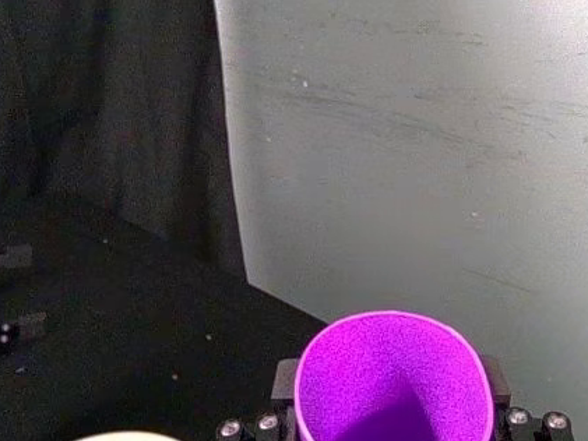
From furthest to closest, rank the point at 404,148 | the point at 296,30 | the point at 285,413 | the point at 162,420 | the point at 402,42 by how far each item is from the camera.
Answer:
the point at 296,30, the point at 404,148, the point at 402,42, the point at 162,420, the point at 285,413

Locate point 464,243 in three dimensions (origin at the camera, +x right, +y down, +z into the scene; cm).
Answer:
(24.7, 3.3, 78.1)

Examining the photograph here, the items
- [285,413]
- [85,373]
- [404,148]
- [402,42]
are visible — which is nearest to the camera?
[285,413]

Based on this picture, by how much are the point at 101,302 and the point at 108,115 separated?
0.426 meters

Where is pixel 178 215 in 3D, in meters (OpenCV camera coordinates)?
(-0.207, -0.011, 1.025)

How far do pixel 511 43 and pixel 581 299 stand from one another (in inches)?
13.44

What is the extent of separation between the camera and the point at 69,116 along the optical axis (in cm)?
90.9

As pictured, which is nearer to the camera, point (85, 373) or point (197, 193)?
point (85, 373)

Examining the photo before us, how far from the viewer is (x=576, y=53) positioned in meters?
0.597

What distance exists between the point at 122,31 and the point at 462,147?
575 mm

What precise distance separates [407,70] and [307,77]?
0.188 m

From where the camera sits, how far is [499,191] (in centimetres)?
71.8

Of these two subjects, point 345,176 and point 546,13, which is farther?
point 345,176

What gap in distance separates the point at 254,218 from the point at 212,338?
53.4cm

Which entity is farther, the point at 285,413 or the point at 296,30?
the point at 296,30

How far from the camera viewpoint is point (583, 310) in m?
0.692

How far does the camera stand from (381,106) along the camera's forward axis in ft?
2.636

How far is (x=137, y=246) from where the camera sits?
0.748 metres

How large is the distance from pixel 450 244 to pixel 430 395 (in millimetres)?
665

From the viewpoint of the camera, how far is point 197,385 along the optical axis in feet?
1.687

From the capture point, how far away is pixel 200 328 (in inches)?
22.93

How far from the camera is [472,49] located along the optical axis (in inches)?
26.76

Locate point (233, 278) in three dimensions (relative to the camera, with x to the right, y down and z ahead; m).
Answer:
(-0.070, 0.068, 0.674)
